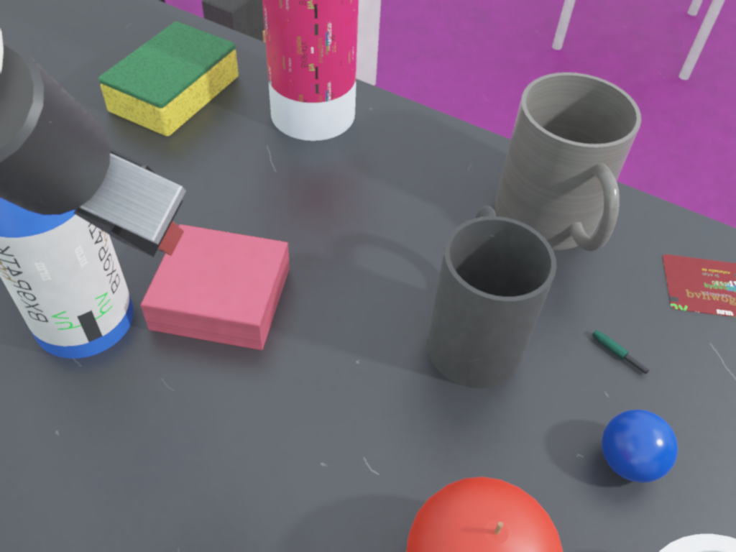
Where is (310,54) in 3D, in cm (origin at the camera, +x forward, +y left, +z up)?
(56.2, 4.5, 17.4)

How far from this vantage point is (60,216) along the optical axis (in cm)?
38.9

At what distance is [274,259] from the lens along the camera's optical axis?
50.1cm

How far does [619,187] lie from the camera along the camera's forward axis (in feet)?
1.996

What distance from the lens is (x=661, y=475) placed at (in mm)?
418

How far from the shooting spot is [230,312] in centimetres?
47.0

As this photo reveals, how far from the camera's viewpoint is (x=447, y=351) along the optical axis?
1.514 ft

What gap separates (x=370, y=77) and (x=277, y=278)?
5.159ft

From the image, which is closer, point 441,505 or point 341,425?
point 441,505

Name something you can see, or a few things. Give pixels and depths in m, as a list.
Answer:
- box (218, 287): 0.483 m
- sponge (169, 77): 0.617 m

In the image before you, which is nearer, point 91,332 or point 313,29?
point 91,332

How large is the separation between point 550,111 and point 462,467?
28.3 cm

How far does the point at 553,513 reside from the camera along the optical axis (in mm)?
425

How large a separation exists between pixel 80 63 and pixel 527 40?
1776 mm

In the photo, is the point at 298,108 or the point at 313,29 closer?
the point at 313,29

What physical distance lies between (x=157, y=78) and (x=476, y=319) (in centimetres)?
36.9

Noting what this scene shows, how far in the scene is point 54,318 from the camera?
1.454 feet

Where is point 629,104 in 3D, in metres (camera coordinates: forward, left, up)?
(0.514, -0.188, 0.123)
